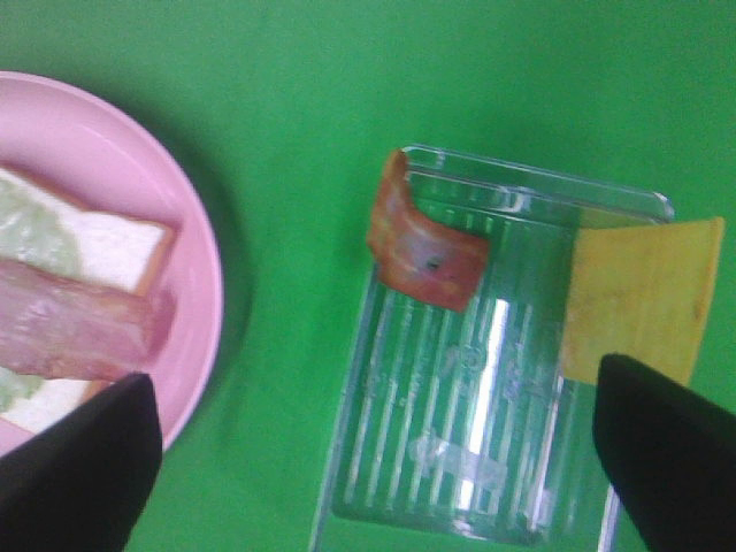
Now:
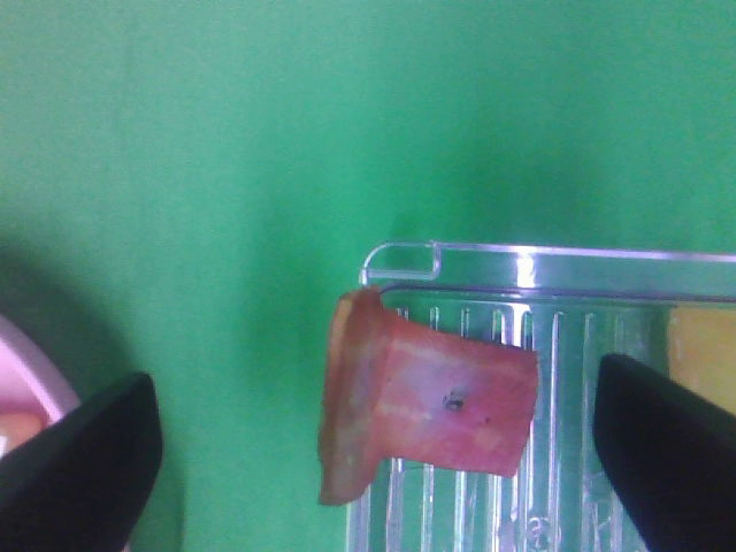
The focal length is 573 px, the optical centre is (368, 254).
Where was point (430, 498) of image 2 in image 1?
[407, 324]
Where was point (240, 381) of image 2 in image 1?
[299, 230]
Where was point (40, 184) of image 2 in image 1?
[192, 83]
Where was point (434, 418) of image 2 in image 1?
[418, 271]
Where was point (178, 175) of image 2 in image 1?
[280, 92]
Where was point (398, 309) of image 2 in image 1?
[409, 201]
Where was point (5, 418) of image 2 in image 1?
[158, 219]
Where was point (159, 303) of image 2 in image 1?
[255, 171]
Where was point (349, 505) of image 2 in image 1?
[355, 319]
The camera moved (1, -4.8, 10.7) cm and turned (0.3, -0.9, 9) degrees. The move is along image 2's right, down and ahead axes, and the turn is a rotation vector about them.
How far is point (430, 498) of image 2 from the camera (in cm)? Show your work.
Match in image 1: (407, 324)
Lens distortion: small
Without the rotation = (407, 324) rotated by (-0.3, 0.9, -9) degrees = (427, 319)
Disparity in y = 319 - 498 = -179 px
Pixels from centre = 319 - 254 = 65 px
Depth = (focal length × move down - pixels from centre × move ahead) / disparity = (573 × (-4.8) - 65 × 10.7) / (-179) = (-2750.4 - 695.5) / (-179) = -3445.9 / (-179) = 19.3 cm
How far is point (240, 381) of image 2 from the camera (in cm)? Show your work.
Match in image 1: (299, 230)
Lens distortion: small
Without the rotation = (299, 230) rotated by (-0.3, 0.9, -9) degrees = (305, 243)
Disparity in y = 243 - 381 = -138 px
Pixels from centre = 243 - 254 = -11 px
Depth = (focal length × move down - pixels from centre × move ahead) / disparity = (573 × (-4.8) - (-11) × 10.7) / (-138) = (-2750.4 - (-117.7)) / (-138) = -2632.7 / (-138) = 19.1 cm
